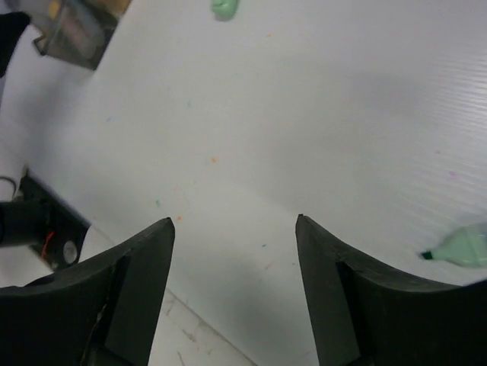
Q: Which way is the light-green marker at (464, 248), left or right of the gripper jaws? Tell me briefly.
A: Right!
